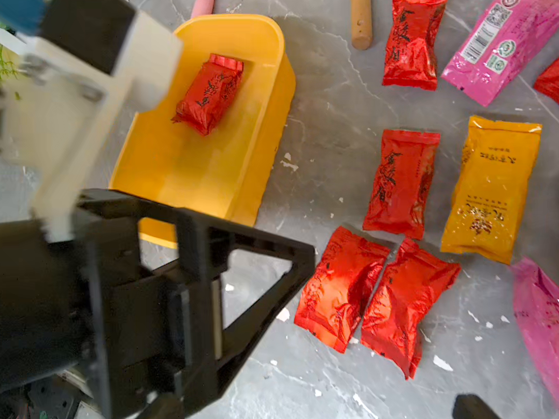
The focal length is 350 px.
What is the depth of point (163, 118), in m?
0.425
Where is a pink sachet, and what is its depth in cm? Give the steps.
Pixel: (526, 14)
Edge pixels: (486, 10), (537, 52)
Apparent size = sqrt((537 - 486)**2 + (52 - 10)**2) = 66 px
Real size ~ 6.0 cm
Depth = focal length * real size / apparent size = 350 * 6.0 / 66 = 31.8 cm
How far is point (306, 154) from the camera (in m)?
0.382
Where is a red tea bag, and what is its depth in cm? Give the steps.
Pixel: (419, 275)
Edge pixels: (384, 356), (429, 254)
Apparent size = sqrt((429 - 384)**2 + (356 - 254)**2) = 111 px
Real size ~ 8.8 cm
Depth = focal length * real size / apparent size = 350 * 8.8 / 111 = 27.7 cm
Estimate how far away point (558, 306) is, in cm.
23.2
